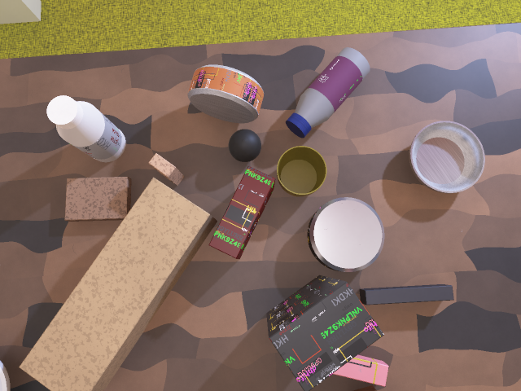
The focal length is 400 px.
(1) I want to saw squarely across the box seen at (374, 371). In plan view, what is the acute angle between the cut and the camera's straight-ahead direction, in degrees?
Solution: 13°
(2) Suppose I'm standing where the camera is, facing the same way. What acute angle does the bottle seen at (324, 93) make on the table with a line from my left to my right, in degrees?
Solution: 49°
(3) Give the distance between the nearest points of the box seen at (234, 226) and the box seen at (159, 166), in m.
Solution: 0.074 m
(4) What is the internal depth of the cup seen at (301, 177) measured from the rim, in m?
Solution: 0.038 m
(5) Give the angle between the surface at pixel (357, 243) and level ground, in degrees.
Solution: 0°
